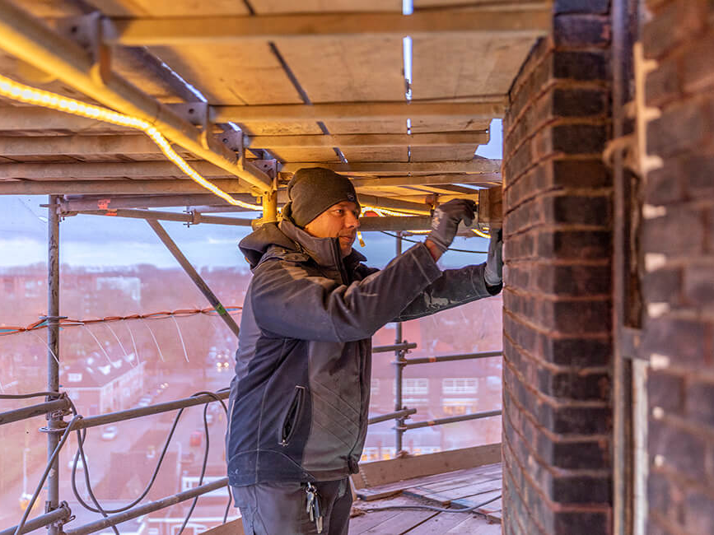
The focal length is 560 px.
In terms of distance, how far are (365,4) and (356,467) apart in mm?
1695

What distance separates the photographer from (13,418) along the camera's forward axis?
102 inches

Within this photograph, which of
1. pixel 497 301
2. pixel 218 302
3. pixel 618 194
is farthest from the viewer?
pixel 497 301

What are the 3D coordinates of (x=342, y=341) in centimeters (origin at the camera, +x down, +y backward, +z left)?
(26, -198, 5)

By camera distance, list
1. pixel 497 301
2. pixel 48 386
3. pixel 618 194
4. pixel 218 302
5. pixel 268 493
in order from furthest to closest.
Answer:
pixel 497 301
pixel 218 302
pixel 48 386
pixel 268 493
pixel 618 194

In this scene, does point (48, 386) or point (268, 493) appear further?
point (48, 386)

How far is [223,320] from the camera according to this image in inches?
179

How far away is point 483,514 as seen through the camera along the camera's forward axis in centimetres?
362

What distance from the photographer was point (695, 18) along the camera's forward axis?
886 millimetres

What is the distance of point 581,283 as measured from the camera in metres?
1.20

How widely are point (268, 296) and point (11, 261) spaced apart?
2.77 meters

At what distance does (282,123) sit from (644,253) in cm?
138

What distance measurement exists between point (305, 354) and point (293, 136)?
0.88m

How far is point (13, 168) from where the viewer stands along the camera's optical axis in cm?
284

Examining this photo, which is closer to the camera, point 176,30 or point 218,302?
point 176,30

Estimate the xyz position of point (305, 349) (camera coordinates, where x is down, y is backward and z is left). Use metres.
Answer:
(0.31, -2.13, 0.20)

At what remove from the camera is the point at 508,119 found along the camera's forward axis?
1.79m

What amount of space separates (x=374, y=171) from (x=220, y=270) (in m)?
2.39

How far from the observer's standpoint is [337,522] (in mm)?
2290

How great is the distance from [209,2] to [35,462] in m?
4.63

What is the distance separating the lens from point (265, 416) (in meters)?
2.08

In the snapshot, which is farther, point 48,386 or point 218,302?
point 218,302

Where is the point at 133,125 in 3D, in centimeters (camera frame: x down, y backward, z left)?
(-41, -163, 65)
